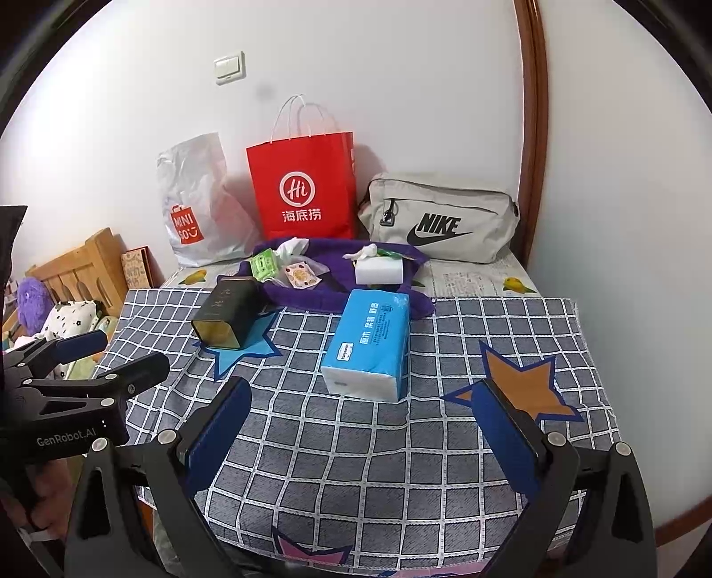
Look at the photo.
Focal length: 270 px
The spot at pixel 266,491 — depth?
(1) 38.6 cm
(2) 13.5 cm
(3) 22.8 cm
3
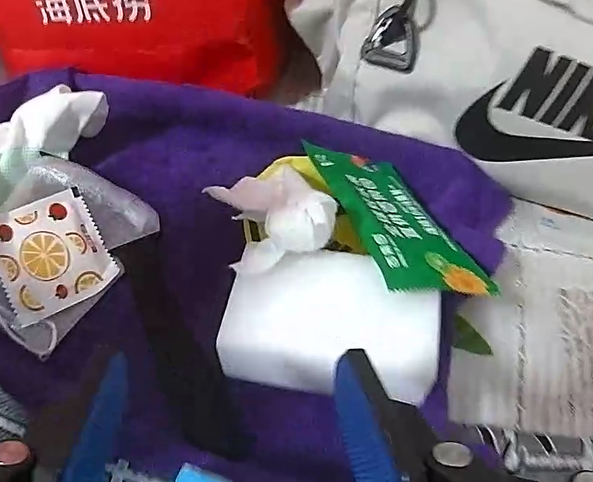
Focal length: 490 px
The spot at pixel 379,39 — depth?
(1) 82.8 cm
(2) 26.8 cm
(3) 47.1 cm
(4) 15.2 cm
2
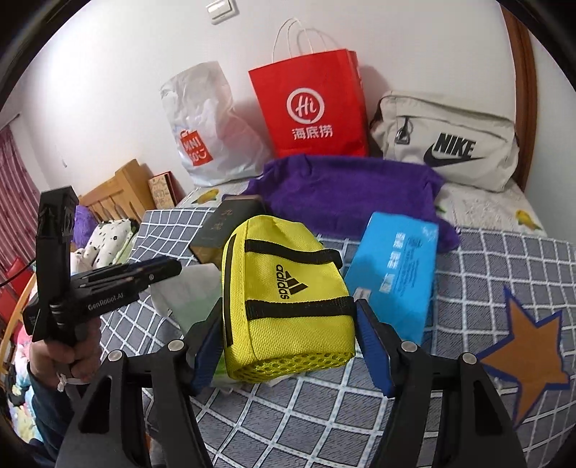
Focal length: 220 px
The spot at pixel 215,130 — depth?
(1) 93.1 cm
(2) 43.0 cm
2
